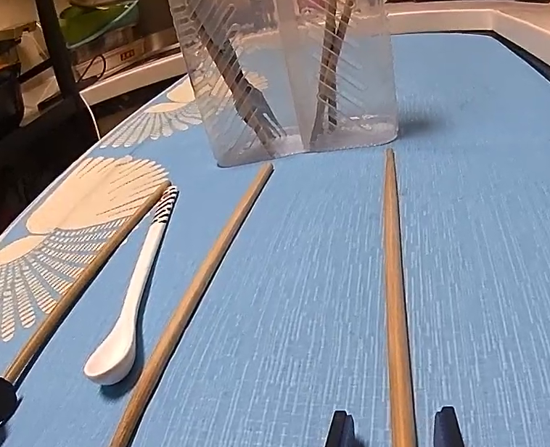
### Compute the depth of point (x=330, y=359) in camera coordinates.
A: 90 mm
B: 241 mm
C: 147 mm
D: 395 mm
C

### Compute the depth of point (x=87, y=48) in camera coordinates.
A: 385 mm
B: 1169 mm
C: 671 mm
B

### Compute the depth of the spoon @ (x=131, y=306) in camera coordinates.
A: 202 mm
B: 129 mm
A

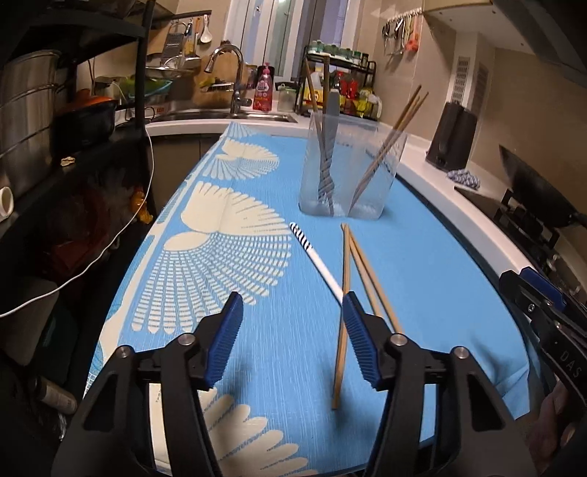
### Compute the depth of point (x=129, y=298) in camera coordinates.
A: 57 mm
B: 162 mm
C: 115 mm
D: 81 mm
B

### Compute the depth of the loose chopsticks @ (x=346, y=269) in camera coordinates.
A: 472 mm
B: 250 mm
B

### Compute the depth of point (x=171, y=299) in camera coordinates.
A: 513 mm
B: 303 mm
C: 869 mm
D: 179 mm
D

